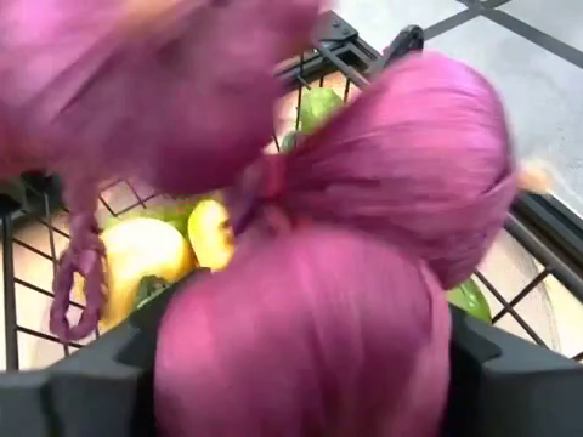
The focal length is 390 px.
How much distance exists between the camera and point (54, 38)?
0.07 metres

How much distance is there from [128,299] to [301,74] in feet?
0.96

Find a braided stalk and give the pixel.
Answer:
[77,278]

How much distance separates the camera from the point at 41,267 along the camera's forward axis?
34.1 centimetres

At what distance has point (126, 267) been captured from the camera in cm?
19.4

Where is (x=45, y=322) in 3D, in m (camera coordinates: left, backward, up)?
(0.207, -0.309, -0.088)

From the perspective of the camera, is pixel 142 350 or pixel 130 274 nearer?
pixel 142 350

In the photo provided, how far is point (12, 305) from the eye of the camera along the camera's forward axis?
0.18 meters

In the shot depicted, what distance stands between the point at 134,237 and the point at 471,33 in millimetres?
2015

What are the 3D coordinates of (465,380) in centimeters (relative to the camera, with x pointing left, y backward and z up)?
(-2.8, -6.6, -2.6)

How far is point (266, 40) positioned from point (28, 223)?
0.39 m

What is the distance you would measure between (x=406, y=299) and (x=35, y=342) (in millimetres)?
337

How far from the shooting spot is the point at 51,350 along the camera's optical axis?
0.964 ft

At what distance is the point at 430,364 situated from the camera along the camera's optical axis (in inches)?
2.59

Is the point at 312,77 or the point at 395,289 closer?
the point at 395,289

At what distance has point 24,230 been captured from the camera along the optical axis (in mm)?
366

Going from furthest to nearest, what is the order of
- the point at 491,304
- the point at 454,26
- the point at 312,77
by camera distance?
the point at 454,26 → the point at 312,77 → the point at 491,304

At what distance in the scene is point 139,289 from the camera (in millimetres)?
188
